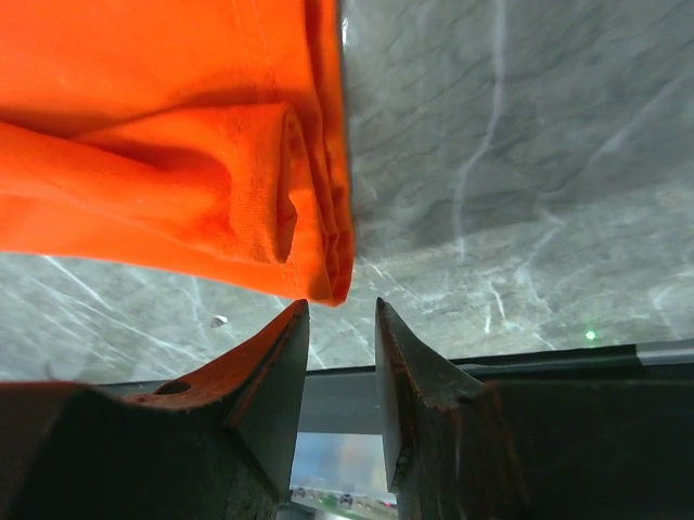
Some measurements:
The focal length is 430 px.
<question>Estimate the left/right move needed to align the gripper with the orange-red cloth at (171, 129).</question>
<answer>Left by 4.5 centimetres</answer>
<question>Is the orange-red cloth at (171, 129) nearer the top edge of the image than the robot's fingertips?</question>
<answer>Yes</answer>
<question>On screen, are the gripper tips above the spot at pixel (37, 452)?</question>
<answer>Yes</answer>
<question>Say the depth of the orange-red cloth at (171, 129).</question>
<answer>~11.6 centimetres</answer>
